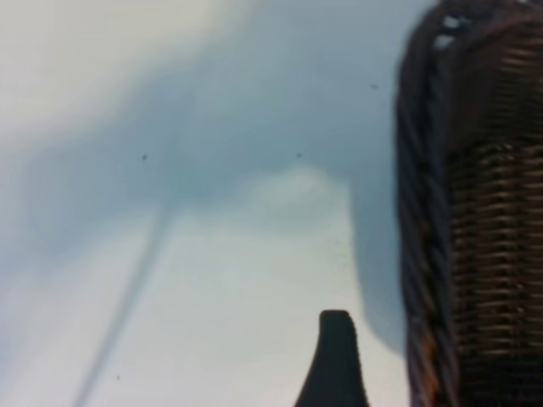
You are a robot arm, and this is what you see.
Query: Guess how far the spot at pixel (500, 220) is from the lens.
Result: 23.8 cm.
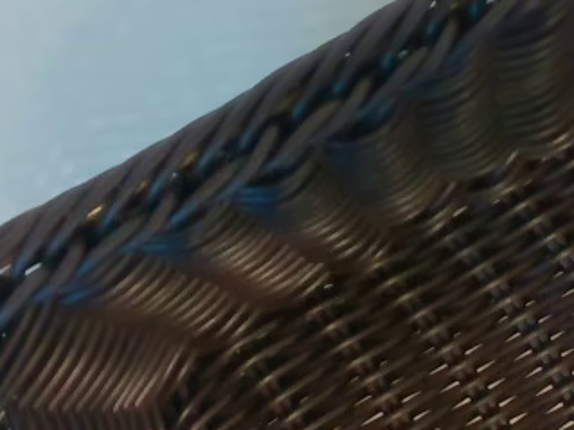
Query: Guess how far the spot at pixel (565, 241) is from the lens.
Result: 28.2 cm.
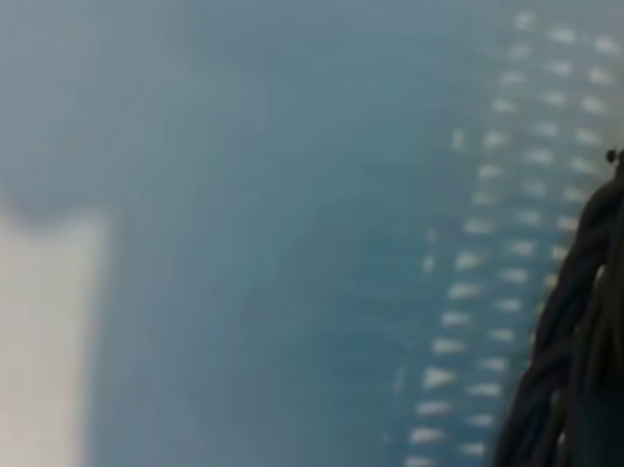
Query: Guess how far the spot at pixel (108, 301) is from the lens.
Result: 16.4 cm.
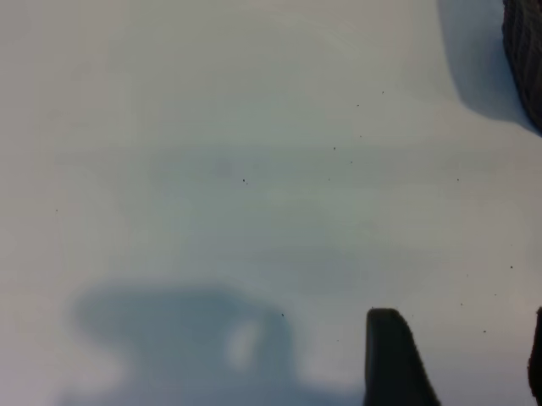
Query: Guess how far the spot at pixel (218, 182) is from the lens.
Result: 36.9 cm.
